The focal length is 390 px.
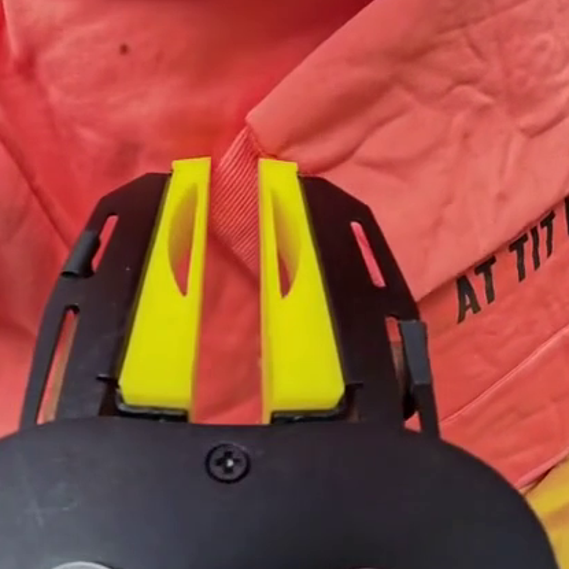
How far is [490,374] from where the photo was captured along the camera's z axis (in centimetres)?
37.3

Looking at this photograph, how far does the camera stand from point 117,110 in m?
0.185

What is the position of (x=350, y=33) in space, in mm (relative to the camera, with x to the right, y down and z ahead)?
(43, -137, 185)

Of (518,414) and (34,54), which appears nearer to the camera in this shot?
(34,54)

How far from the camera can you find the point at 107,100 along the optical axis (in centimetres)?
18.1

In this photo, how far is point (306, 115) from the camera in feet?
0.669

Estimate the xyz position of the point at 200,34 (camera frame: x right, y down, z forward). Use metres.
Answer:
(-0.043, -0.136, 0.177)

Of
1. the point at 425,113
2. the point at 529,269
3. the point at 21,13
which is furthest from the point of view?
the point at 529,269

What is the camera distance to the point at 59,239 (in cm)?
20.4

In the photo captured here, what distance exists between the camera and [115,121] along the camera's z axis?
0.188 metres

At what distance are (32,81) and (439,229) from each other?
0.284m

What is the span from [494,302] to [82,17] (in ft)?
1.264

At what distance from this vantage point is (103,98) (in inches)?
7.07

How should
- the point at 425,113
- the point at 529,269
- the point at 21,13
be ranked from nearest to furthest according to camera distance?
the point at 21,13
the point at 425,113
the point at 529,269

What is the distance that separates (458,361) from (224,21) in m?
0.348

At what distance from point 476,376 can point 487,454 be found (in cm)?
11.3

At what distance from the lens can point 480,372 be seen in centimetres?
37.0

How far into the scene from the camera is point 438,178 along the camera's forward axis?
245 millimetres

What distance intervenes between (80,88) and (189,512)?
8.35 inches

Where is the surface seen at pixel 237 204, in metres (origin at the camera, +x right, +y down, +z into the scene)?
(-0.027, -0.046, 0.221)

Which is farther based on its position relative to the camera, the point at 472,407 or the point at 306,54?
the point at 472,407

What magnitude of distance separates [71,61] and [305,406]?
208 millimetres

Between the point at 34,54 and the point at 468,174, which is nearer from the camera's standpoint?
the point at 34,54
